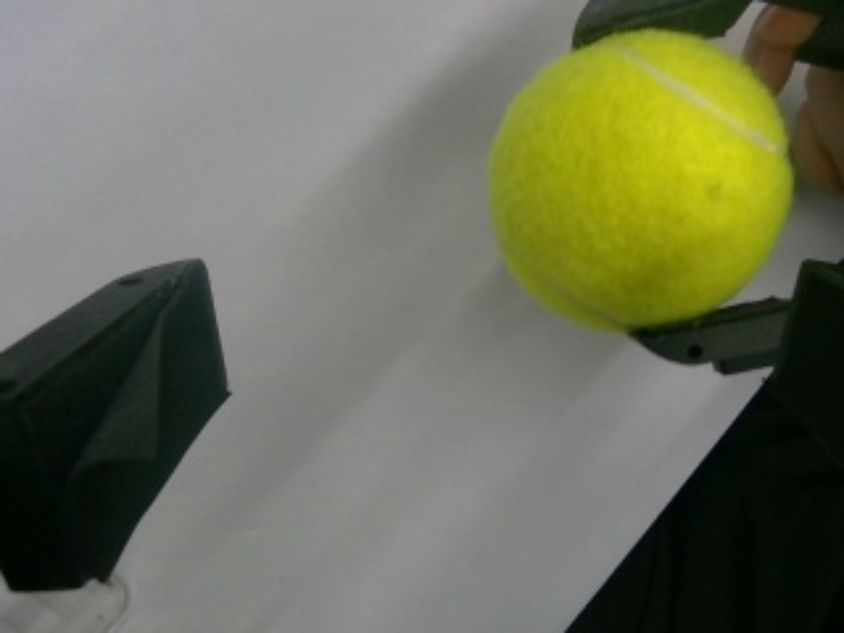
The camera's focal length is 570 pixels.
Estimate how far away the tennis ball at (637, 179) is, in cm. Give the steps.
Physical size ~ 5.8 cm
Edge pixels: (490, 204), (784, 155)
Size in pixels = sqrt((784 - 490)**2 + (204 - 155)**2) = 298 px
Distance = focal length * physical size / size in pixels = 570 * 5.8 / 298 = 11.1 cm
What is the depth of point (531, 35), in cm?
20.3
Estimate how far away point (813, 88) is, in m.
0.172
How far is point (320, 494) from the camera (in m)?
0.191
